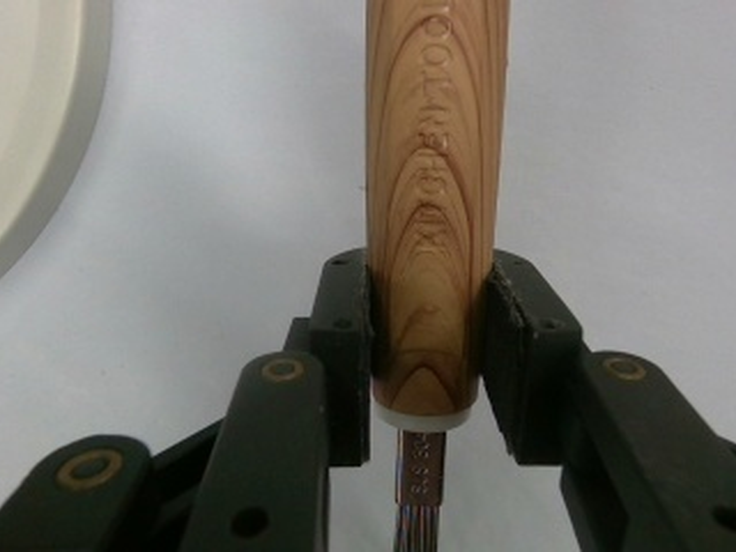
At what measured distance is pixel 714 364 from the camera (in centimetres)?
14.3

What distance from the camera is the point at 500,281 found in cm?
8.8

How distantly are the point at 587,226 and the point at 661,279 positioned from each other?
2.7 centimetres

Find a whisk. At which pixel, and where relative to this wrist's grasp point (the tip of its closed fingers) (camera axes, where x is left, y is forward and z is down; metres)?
(438,173), offset (0.003, -0.030, -0.023)

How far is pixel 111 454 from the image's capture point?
60mm

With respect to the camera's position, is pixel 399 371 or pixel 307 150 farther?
pixel 307 150

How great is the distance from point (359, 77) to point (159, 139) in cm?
5.9

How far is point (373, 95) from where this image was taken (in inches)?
3.30

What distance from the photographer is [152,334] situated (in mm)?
149

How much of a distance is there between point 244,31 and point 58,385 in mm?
116

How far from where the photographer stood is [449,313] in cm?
8.7

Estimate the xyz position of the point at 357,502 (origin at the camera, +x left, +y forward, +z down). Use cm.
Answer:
(0.3, 14.9, 6.7)

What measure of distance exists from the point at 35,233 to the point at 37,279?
0.013 metres

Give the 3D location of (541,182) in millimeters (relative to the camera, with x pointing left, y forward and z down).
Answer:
(-50, 141, -27)

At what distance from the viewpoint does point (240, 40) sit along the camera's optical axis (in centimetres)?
14.2

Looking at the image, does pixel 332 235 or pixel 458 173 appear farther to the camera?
pixel 332 235

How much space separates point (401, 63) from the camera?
0.080 meters
